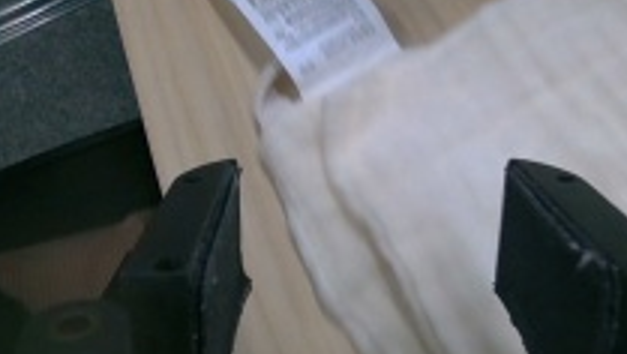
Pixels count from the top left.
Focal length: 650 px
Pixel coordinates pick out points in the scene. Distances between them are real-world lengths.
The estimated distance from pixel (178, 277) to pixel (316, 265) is 84 mm.
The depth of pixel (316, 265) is 152 mm.
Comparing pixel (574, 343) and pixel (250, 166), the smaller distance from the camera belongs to pixel (574, 343).
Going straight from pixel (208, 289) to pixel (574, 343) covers 43 mm.
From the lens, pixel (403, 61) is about 175 mm away.
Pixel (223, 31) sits 197 mm from the camera.
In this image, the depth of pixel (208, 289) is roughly 74 mm.
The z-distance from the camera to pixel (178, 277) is 70 mm.
